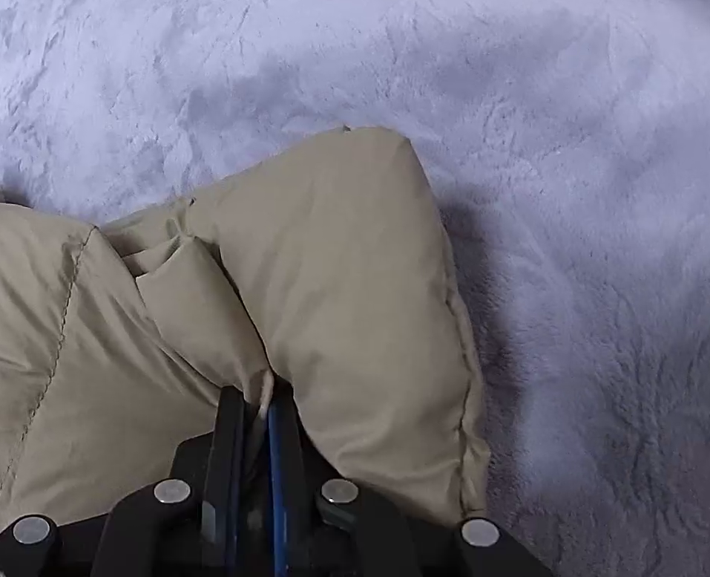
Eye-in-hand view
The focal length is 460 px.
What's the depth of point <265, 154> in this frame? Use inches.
The camera is 6.4 in from point <265, 154>.

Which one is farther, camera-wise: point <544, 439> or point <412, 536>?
point <544, 439>

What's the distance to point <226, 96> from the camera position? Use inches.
I'd say 6.9 in.

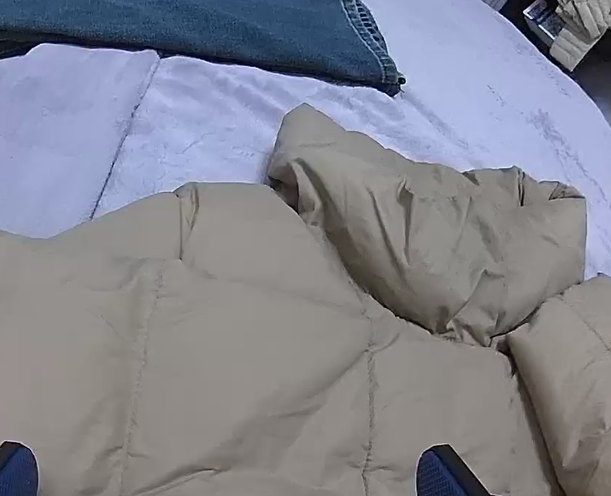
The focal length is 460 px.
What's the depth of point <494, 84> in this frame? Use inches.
The camera is 26.7 in from point <494, 84>.

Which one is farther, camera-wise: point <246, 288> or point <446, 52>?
point <446, 52>

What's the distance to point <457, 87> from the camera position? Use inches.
I'd say 22.6 in.

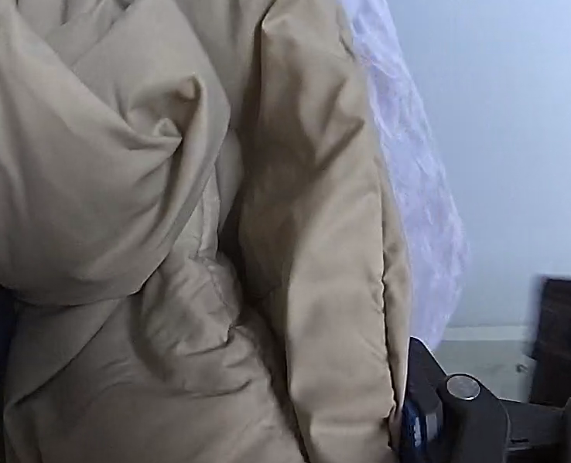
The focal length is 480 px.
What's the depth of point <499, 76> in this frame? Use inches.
The camera is 45.0 in from point <499, 76>.

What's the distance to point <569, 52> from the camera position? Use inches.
I'd say 41.2 in.

